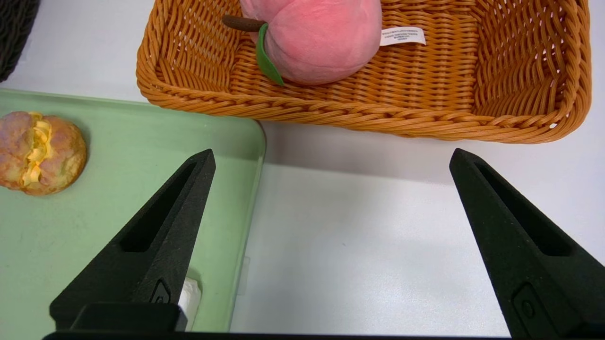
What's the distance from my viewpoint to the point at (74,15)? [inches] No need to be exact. 14 in.
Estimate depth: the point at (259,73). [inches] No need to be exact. 11 in.
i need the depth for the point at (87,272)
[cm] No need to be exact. 7 cm.
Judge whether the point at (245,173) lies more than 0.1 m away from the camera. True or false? True.
